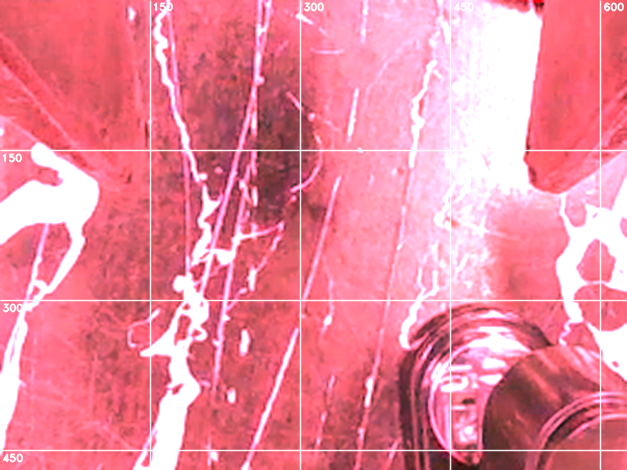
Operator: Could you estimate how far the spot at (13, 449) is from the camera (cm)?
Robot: About 20.1 cm.
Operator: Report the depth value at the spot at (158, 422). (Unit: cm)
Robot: Roughly 20.5 cm.
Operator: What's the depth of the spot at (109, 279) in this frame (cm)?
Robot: Looks like 20.5 cm.
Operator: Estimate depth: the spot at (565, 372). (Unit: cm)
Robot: I'd estimate 15.9 cm.
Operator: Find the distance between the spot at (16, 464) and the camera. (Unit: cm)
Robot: 20.1 cm from the camera.
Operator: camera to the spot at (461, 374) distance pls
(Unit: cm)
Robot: Approximately 20.6 cm.
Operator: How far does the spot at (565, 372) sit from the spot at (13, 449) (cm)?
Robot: Approximately 11.7 cm.
